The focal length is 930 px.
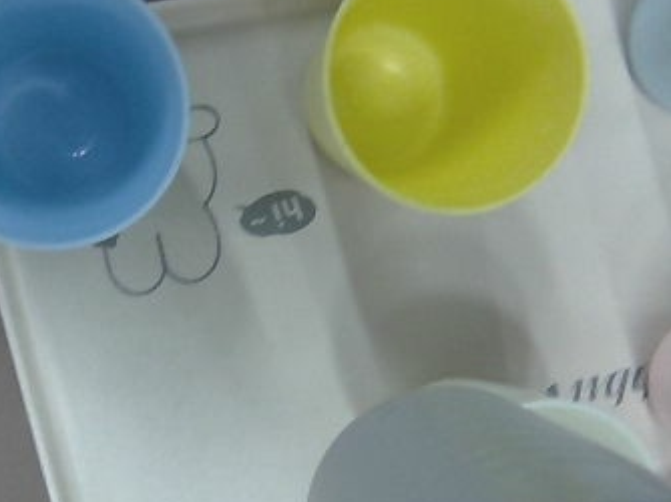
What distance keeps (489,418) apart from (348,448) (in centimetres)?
2.9

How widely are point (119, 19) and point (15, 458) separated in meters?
0.164

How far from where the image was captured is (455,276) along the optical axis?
0.356 meters

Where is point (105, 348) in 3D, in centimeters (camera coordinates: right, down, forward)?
(-8.3, 3.5, 32.9)

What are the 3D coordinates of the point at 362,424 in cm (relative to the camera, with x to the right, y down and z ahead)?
(0.6, 3.7, 19.9)

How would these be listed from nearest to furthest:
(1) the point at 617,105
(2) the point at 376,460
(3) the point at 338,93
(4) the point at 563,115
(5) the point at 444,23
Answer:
(2) the point at 376,460
(4) the point at 563,115
(5) the point at 444,23
(3) the point at 338,93
(1) the point at 617,105

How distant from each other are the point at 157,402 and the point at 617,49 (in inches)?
8.39

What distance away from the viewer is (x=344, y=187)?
1.129 feet

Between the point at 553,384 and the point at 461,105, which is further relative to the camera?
the point at 553,384

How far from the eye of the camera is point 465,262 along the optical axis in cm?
35.6

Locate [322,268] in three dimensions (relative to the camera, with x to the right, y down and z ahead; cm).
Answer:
(-0.5, 0.6, 34.5)

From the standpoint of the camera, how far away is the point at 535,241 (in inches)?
14.23

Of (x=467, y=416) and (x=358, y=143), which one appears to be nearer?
(x=467, y=416)

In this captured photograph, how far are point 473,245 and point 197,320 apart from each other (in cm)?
10.7

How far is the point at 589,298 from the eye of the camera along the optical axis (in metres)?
0.368

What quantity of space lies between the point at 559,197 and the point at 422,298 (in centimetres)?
6.4

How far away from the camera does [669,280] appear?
1.228ft

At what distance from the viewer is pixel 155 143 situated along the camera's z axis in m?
0.271

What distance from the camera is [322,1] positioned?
0.335 m

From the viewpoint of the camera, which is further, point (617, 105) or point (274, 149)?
point (617, 105)

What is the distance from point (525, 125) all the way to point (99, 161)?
0.463ft

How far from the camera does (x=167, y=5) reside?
1.056 feet

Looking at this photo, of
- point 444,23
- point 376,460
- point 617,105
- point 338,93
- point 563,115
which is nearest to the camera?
point 376,460
